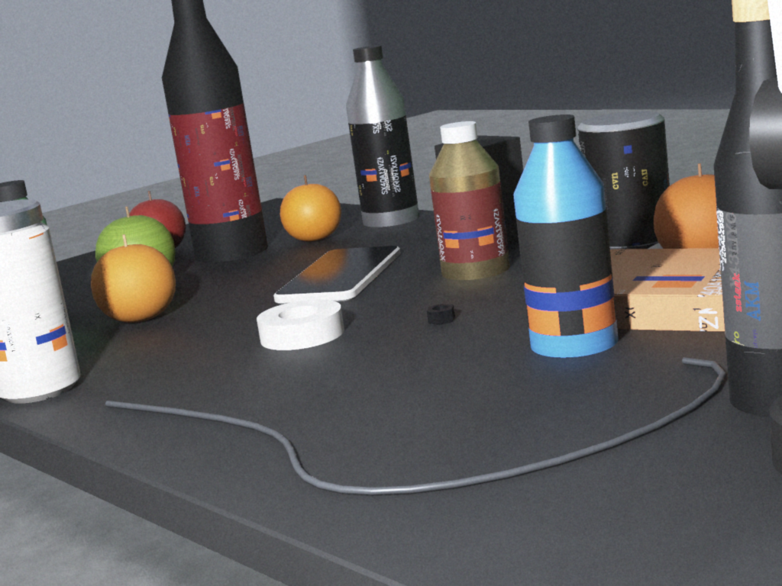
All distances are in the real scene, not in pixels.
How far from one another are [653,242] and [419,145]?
195.93 inches

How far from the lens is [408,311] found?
3.192ft

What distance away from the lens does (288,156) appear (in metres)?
6.24

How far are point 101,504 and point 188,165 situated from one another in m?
1.25

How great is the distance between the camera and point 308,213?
1235mm

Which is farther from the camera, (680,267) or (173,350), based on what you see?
(173,350)

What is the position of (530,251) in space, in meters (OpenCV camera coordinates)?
(0.092, -0.027, 0.811)

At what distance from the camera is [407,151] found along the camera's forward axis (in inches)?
50.54

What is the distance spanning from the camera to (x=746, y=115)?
646mm

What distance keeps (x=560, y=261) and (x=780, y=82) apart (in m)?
0.27

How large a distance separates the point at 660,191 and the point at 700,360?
0.31 m

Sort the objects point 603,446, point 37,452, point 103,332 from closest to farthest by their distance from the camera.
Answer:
point 603,446
point 37,452
point 103,332

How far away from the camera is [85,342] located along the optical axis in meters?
1.01

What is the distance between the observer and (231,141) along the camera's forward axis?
121.0cm

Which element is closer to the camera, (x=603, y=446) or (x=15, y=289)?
(x=603, y=446)

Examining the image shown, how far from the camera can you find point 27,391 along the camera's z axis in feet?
2.87

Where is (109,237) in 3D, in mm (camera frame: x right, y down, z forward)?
(-261, -51, 1139)
